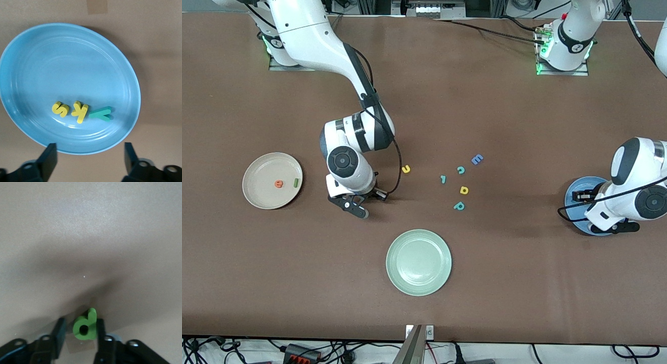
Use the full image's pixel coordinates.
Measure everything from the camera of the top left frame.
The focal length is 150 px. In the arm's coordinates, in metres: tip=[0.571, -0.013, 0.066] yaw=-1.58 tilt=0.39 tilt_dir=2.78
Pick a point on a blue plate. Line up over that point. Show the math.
Blue plate: pixel (53, 64)
Where the gripper would land: (99, 114)
Offset right in the picture ≈ -0.064 m
Offset up in the picture ≈ 0.075 m
Picture right, in the arm's axes = (cos(yaw), sin(yaw)) = (cos(-1.58), sin(-1.58)) = (-0.009, -1.000)
Picture up, in the arm's axes = (-sin(yaw), cos(yaw)) = (1.000, -0.009)
Move = offset right × picture right + offset up × picture up = -0.064 × (-0.009, -1.000) + 0.075 × (1.000, -0.009) = (0.076, 0.063) m
New position = tip + move = (0.571, -0.013) + (0.076, 0.063) = (0.647, 0.050) m
Length of the move = √(0.076² + 0.063²) = 0.099 m
Lined up to begin with (within 0.02 m)? 0.099 ≥ 0.02, so no
